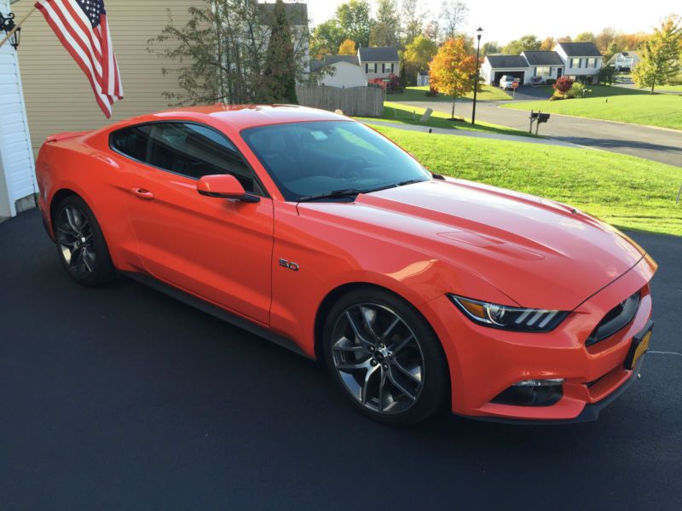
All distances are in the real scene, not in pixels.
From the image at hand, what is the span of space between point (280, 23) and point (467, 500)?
14.4 metres

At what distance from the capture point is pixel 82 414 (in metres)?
3.27

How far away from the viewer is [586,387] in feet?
8.94

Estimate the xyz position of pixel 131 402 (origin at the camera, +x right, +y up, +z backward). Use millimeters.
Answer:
(-1260, -886, -3398)

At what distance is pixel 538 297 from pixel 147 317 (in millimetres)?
3158

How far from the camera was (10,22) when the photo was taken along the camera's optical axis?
730cm

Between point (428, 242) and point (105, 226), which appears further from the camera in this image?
point (105, 226)

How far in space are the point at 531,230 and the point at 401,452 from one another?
1460 mm

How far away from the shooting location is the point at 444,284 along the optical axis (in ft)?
9.14

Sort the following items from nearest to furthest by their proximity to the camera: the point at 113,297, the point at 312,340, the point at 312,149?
the point at 312,340
the point at 312,149
the point at 113,297

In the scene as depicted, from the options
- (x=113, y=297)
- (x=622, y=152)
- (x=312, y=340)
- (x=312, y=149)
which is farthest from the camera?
(x=622, y=152)

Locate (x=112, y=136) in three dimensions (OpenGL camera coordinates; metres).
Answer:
(-1.94, 1.01, -4.80)

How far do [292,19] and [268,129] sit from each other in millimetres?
12865

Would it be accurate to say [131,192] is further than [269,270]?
Yes

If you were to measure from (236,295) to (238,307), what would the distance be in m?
0.08

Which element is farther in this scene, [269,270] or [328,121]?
[328,121]

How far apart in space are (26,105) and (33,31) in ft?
6.63

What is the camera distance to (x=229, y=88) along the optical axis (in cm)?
1513

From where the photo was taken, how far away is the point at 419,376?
2.96 m

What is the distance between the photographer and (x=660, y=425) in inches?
129

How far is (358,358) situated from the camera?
3256 mm

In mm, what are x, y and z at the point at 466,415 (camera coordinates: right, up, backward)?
(631, -802, -2830)

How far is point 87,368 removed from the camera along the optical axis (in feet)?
12.5
